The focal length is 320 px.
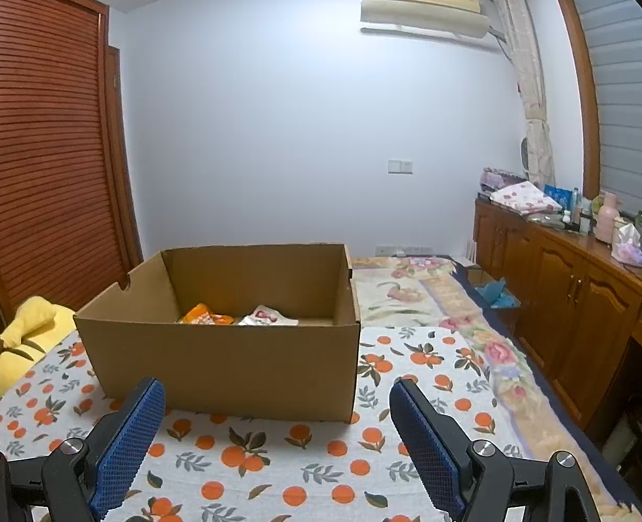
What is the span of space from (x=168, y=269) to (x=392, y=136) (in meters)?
1.901

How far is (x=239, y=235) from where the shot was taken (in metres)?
2.251

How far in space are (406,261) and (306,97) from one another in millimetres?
1253

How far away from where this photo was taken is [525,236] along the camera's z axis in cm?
151.8

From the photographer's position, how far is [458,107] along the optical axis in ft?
6.319

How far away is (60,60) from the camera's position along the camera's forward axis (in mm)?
701

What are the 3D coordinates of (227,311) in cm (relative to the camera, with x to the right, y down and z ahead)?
(-15.6, 8.4, 51.6)

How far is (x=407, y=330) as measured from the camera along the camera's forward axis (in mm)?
477

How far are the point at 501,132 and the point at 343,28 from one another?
1313mm

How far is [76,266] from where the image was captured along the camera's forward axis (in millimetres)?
917

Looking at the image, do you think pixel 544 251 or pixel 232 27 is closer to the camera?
pixel 544 251

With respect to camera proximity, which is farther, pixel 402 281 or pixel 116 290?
pixel 402 281

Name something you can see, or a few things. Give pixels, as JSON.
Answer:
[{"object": "wooden sideboard", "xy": [587, 302]}]

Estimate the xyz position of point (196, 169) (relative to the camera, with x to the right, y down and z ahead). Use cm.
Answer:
(-85.8, -66.3, 207.9)

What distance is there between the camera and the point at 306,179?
2.121 metres

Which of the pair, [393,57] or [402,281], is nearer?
[402,281]

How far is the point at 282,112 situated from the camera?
6.439 ft

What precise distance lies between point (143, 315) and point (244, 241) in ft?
6.216
